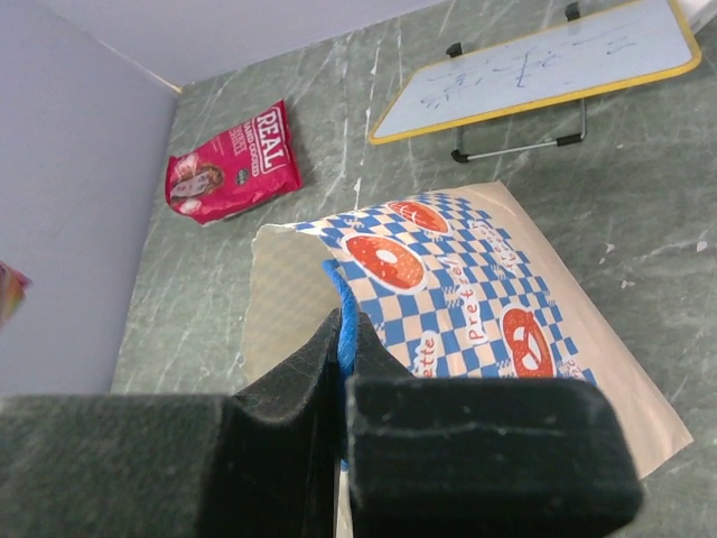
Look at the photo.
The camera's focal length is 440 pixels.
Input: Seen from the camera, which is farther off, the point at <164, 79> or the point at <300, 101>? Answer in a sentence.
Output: Comparing the point at <164, 79> with the point at <300, 101>, the object at greater depth is the point at <164, 79>.
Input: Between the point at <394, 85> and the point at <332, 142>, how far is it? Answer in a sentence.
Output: From the point at <332, 142> to the point at <394, 85> it is 5.0 in.
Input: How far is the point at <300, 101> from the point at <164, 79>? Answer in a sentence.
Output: The straight-line distance between the point at <300, 101> and the point at <164, 79> is 15.8 in.
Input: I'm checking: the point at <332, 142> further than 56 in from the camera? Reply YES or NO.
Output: NO
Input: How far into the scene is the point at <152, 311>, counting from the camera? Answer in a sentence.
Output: Along the camera's viewing axis, the point at <152, 311> is 32.2 in out.
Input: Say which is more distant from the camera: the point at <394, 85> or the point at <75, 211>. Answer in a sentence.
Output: Of the point at <394, 85> and the point at <75, 211>, the one sitting further away is the point at <75, 211>.
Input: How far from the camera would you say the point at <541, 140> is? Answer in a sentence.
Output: The estimated depth of the point at <541, 140> from the camera is 20.5 in.
